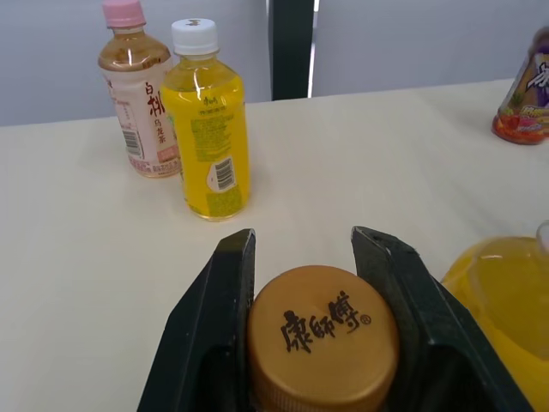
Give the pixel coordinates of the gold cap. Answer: [322, 339]
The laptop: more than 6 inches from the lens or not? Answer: can't see any laptop
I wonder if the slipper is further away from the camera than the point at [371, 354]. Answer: no slipper visible
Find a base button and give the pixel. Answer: not visible
